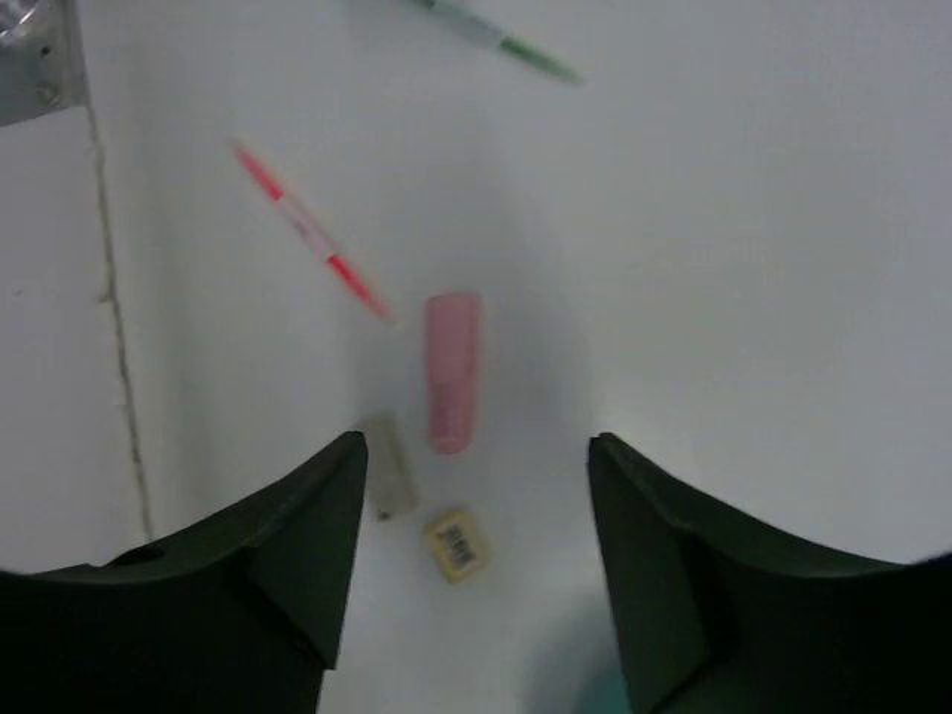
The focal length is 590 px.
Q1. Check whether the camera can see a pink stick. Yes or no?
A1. yes

